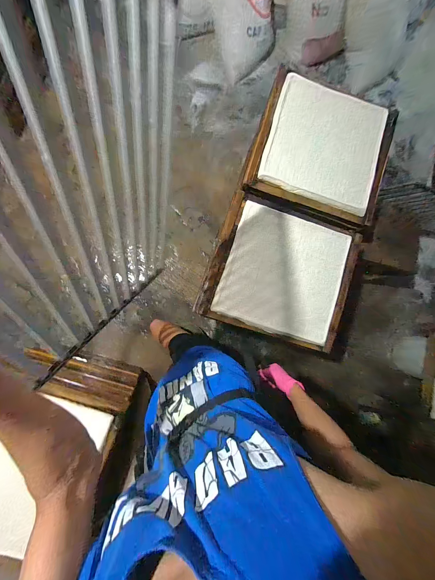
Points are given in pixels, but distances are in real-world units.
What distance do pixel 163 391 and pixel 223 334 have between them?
912 mm

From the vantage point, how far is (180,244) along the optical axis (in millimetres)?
1420

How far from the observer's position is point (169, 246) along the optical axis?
4.577 feet

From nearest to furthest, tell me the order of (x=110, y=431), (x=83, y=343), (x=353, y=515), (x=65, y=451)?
1. (x=353, y=515)
2. (x=65, y=451)
3. (x=83, y=343)
4. (x=110, y=431)

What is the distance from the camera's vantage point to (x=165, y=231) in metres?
1.37

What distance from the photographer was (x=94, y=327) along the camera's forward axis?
505mm

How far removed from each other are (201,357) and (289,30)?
218.3 cm

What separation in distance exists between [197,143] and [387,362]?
182.3cm

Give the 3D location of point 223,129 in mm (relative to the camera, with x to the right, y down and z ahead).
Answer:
(45, -1154, 1592)

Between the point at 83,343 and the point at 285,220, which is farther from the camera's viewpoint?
the point at 285,220

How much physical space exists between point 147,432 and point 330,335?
29.67 inches

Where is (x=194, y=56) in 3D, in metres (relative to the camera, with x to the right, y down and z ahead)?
(-0.165, -1.665, 1.581)

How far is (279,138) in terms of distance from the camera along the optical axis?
2.990ft

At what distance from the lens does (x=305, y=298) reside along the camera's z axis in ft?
2.85

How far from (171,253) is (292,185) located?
0.80 metres

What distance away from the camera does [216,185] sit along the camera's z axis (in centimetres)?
142.0

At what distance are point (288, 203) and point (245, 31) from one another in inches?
53.25

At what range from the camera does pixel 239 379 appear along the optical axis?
513mm

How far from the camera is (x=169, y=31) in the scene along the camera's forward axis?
32.9 centimetres

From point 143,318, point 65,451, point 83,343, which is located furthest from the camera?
point 143,318

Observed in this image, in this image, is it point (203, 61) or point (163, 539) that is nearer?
point (163, 539)

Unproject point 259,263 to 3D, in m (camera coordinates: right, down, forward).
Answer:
(0.163, -0.104, 0.869)

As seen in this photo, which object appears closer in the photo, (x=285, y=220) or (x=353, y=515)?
(x=353, y=515)
